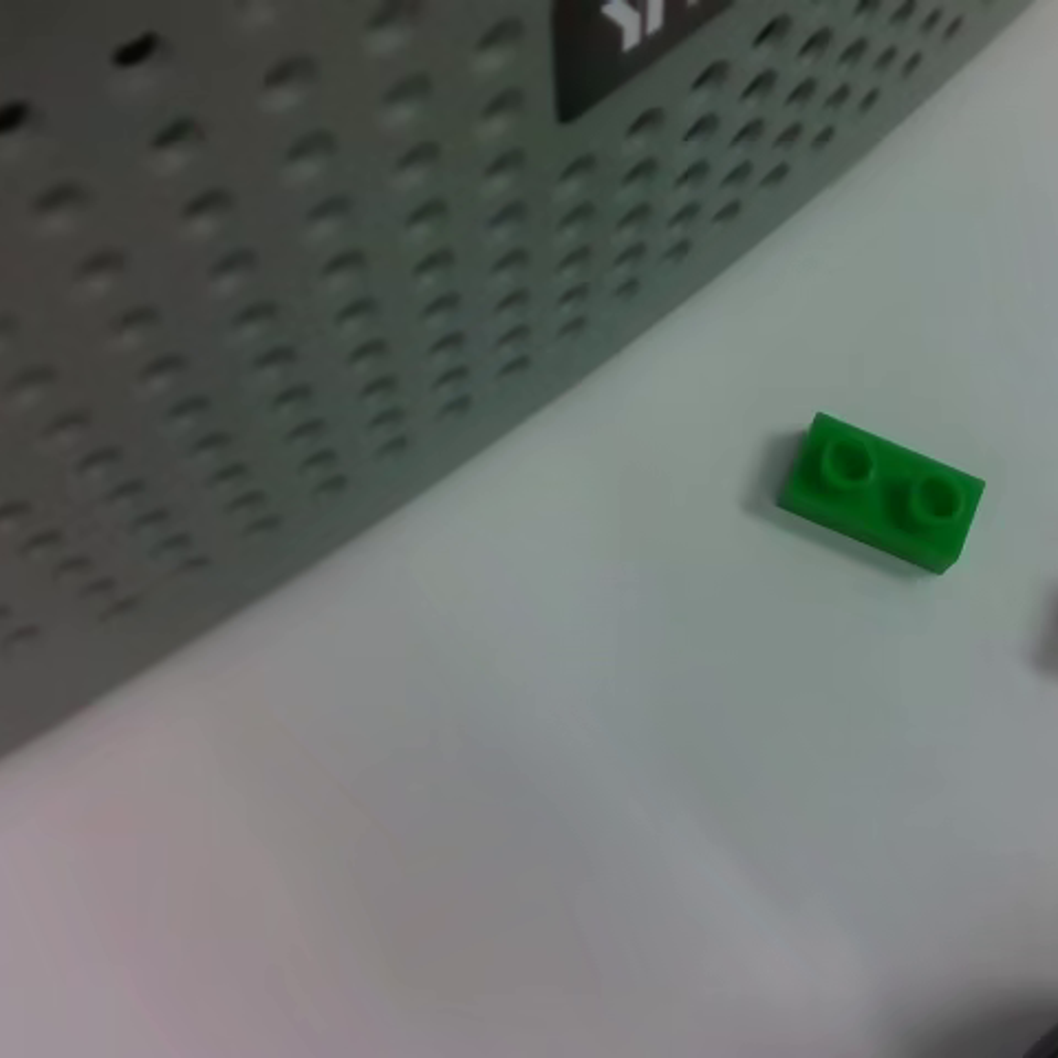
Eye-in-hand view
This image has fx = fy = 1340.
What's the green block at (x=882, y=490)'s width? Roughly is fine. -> Around 2 cm.
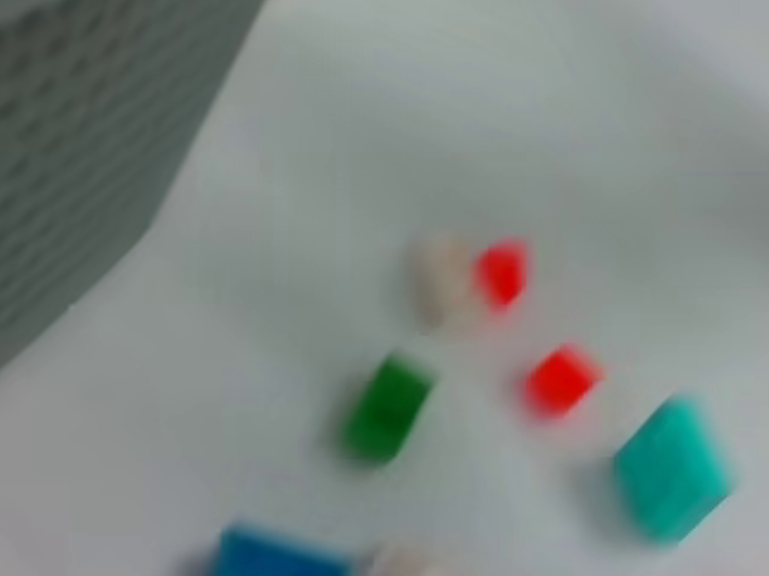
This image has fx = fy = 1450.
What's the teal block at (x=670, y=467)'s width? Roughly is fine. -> Around 4 cm.
